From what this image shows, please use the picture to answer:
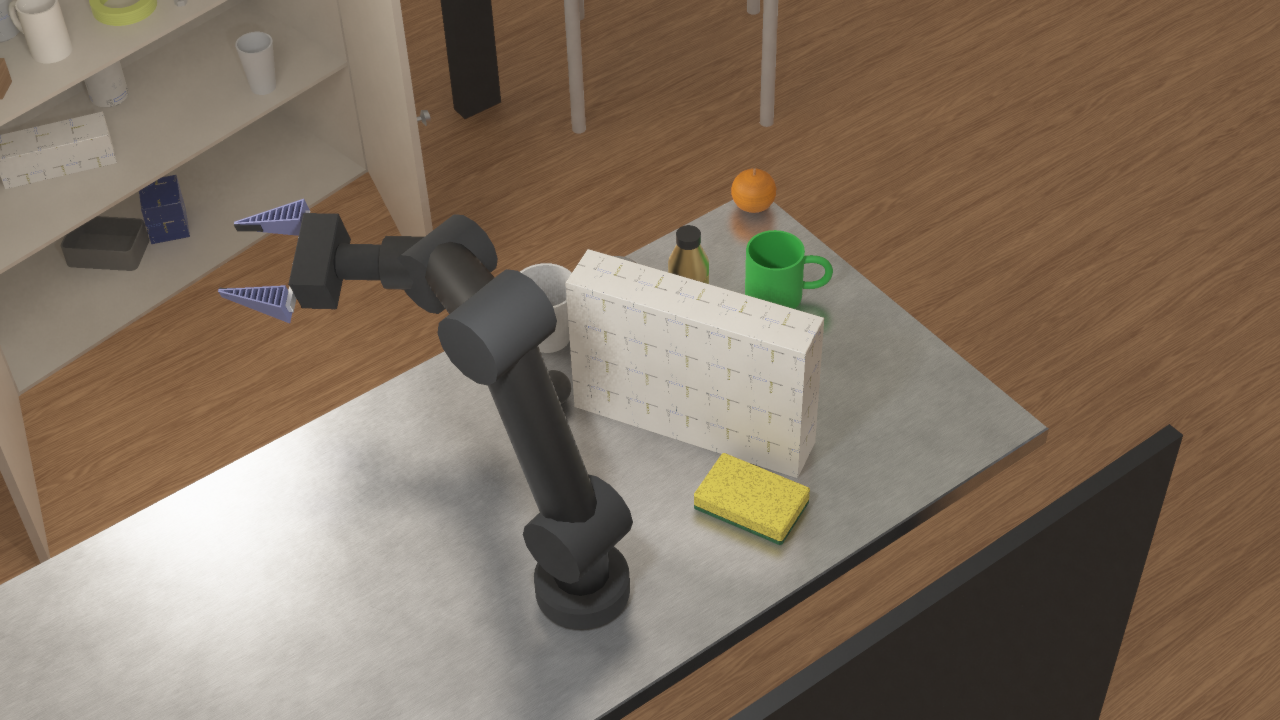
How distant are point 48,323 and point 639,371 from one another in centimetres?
163.4

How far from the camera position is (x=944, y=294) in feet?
10.905

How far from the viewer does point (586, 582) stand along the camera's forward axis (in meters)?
1.939

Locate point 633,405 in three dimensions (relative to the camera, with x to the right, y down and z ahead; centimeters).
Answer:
(-0.8, 5.4, 213.8)

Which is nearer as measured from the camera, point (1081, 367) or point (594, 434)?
point (594, 434)

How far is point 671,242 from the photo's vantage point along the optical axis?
2384mm

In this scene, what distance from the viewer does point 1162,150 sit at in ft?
11.766

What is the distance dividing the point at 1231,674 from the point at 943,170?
121.1cm

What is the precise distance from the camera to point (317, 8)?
11.032 feet

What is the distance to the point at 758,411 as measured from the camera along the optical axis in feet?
6.726

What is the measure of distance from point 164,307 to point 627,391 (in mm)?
1502

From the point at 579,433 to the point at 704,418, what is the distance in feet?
0.524

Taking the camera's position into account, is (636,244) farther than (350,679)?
Yes

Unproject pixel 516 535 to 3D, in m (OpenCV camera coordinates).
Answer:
(-0.140, 0.199, 2.057)

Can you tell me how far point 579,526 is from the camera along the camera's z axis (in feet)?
6.156

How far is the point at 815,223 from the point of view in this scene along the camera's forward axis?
3463mm

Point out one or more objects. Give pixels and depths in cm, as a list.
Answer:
- mug (780, 268): 223.4 cm

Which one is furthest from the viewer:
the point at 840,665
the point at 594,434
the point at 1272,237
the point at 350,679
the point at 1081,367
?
the point at 1272,237
